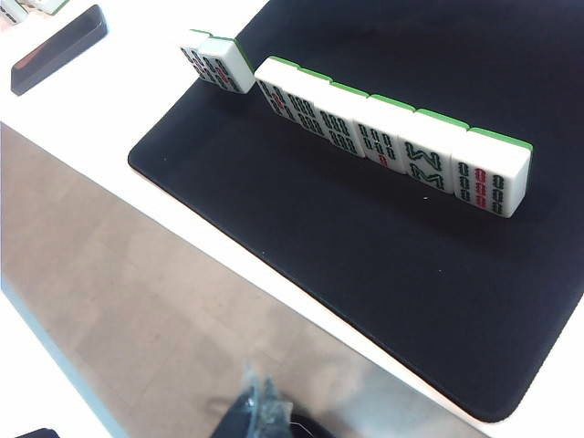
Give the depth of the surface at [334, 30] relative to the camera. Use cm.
Estimated at 36.9 centimeters.
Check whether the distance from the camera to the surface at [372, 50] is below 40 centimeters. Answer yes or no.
Yes.
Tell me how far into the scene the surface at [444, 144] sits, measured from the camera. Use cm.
It's 22.0 centimeters away.
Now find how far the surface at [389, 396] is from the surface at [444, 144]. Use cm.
Looks like 69.5 centimeters.
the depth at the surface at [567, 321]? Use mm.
Its depth is about 201 millimeters.
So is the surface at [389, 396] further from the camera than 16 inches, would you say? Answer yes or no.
Yes.
